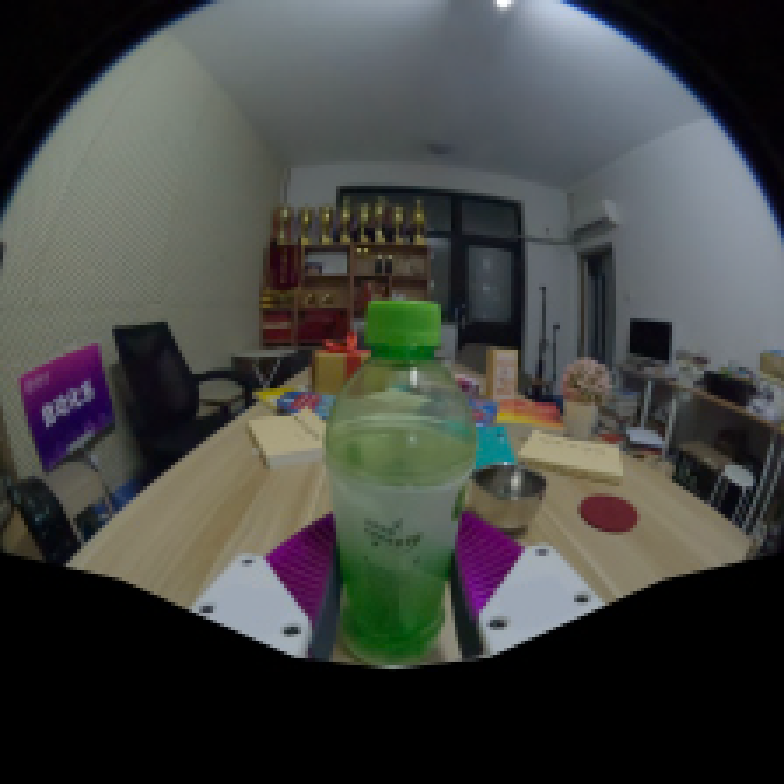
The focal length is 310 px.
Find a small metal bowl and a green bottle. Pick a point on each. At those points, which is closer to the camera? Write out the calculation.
Small metal bowl: at (495, 505), depth ≈ 26.3 cm
Green bottle: at (400, 435), depth ≈ 8.7 cm
Comparison: 8.7 < 26.3
Answer: green bottle
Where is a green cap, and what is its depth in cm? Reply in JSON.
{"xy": [390, 323], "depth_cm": 9.7}
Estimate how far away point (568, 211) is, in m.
3.101
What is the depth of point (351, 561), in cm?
10.1
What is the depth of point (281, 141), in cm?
220.5
